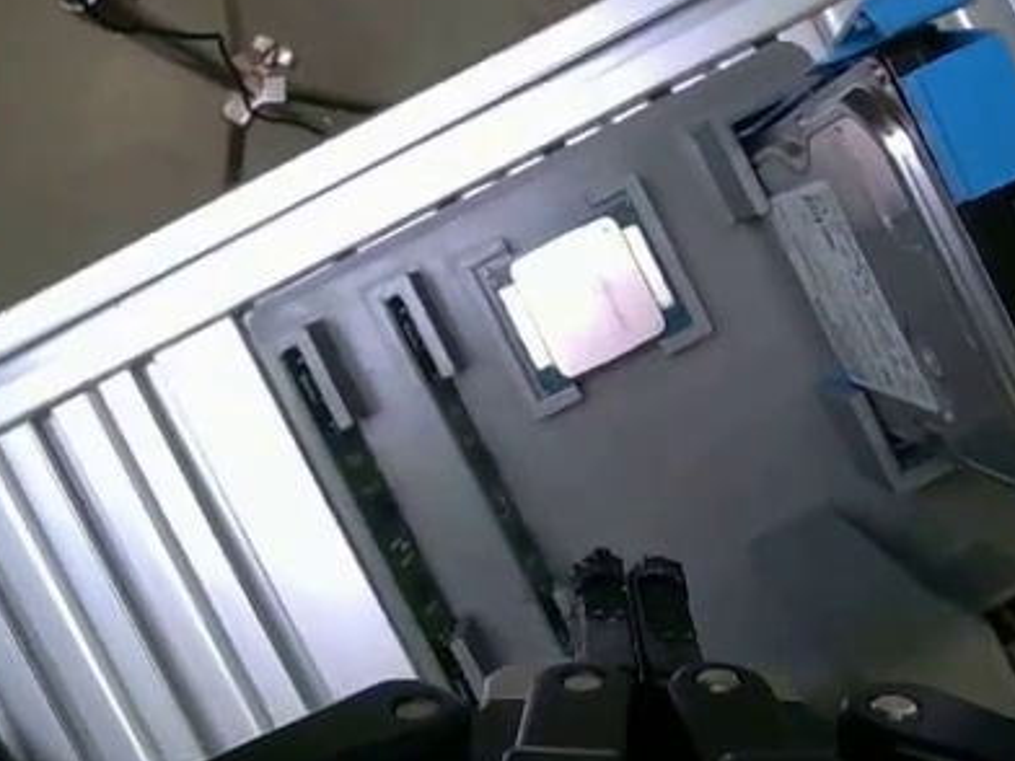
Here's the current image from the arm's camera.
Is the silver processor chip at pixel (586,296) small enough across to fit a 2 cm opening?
no

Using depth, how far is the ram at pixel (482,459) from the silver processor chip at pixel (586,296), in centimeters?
6.4 cm

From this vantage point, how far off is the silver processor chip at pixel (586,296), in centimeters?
32.1 cm

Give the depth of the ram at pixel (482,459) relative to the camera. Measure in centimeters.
33.4 cm

